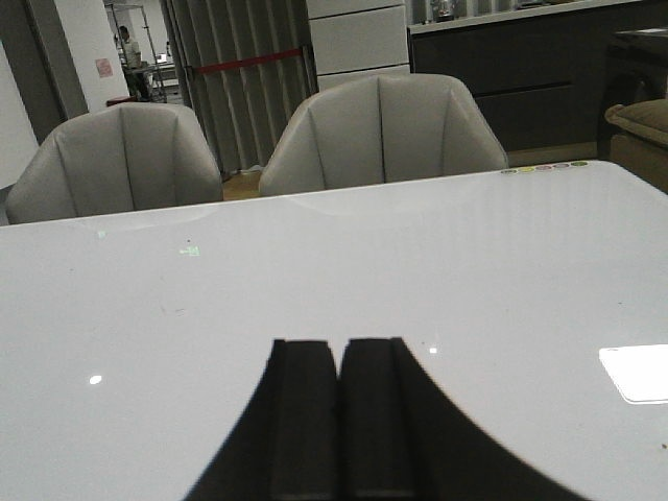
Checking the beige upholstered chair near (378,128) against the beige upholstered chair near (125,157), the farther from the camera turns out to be the beige upholstered chair near (125,157).
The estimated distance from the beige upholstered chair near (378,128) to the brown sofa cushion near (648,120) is 86.3cm.
